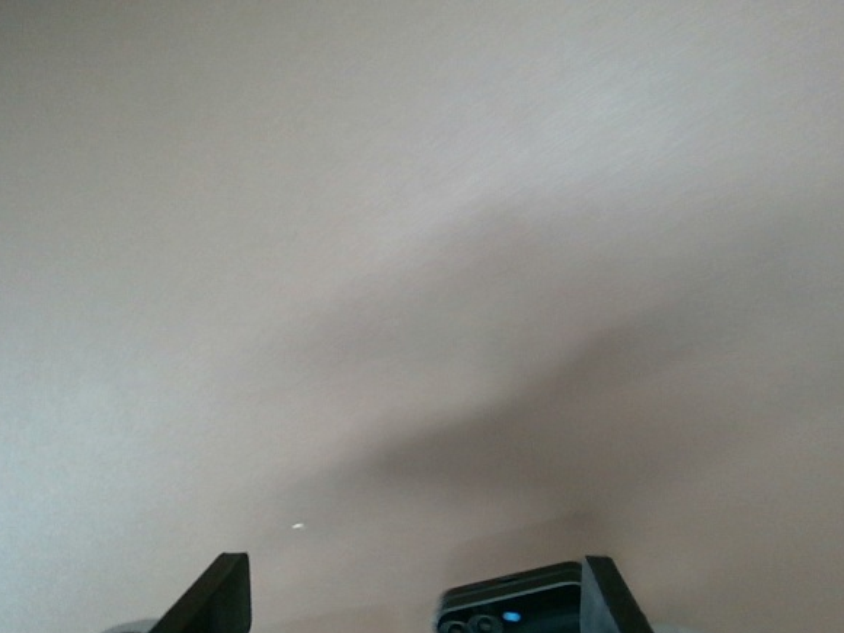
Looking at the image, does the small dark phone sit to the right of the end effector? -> yes
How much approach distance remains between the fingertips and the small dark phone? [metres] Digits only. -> 0.072
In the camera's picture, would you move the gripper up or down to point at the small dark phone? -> down
